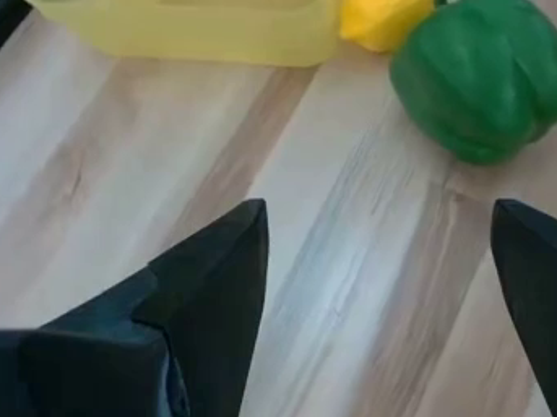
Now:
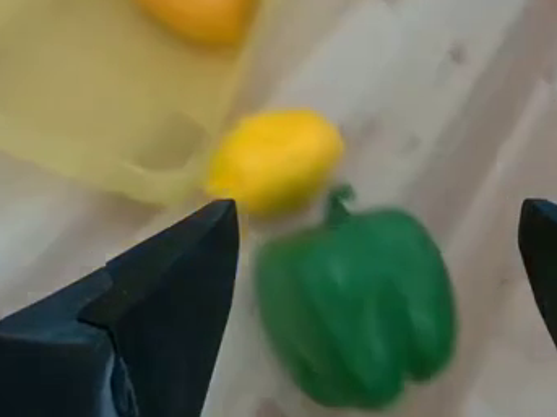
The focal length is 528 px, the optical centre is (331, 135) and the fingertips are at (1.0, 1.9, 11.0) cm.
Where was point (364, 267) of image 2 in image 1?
[476, 35]
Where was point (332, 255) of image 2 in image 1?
[444, 27]
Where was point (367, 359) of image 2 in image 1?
[494, 104]
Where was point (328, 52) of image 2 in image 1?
out of view
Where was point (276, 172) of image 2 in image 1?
[389, 4]
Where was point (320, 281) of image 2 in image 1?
[438, 49]
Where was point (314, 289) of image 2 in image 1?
[432, 56]
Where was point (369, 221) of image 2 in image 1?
[471, 0]
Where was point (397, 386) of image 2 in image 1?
[526, 125]
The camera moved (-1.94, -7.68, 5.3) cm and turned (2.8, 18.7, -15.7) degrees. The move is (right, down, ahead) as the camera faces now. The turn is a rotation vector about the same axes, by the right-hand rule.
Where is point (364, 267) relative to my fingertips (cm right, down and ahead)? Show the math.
In image 1: (476, 35)
Lens distortion: small
Without the rotation = (476, 35) rotated by (-2.8, -18.7, 15.7) degrees = (319, 83)
Disparity in y = 83 - 267 = -184 px
Pixels from centre = 83 - 135 = -52 px
Depth = (focal length · move down - pixels from centre · move ahead) / disparity = (528 · (-7.68) - (-52) · 5.3) / (-184) = (-4055.04 - (-275.6)) / (-184) = -3779.44 / (-184) = 20.5 cm
Right of the camera = (x - centre x) · depth / focal length = (364 - 331) · 20.5 / 528 = 1.3 cm
Down from the camera = (y - centre y) · depth / focal length = (267 - 135) · 20.5 / 528 = 5.1 cm
Offset = (right, down, depth) - fingertips = (1.3, 5.1, 20.5) - (1.0, 1.9, 11.0) = (0.3, 3.2, 9.5) cm
Between the fingers? no
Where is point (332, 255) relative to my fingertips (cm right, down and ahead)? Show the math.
In image 1: (444, 27)
Lens distortion: small
Without the rotation = (444, 27) rotated by (-2.8, -18.7, 15.7) degrees = (292, 66)
Disparity in y = 66 - 255 = -189 px
Pixels from centre = 66 - 135 = -69 px
Depth = (focal length · move down - pixels from centre · move ahead) / disparity = (528 · (-7.68) - (-69) · 5.3) / (-189) = (-4055.04 - (-365.7)) / (-189) = -3689.34 / (-189) = 19.5 cm
Right of the camera = (x - centre x) · depth / focal length = (332 - 331) · 19.5 / 528 = 0.0 cm
Down from the camera = (y - centre y) · depth / focal length = (255 - 135) · 19.5 / 528 = 4.4 cm
Offset = (right, down, depth) - fingertips = (0.0, 4.4, 19.5) - (1.0, 1.9, 11.0) = (-1.0, 2.5, 8.5) cm
Between the fingers? no
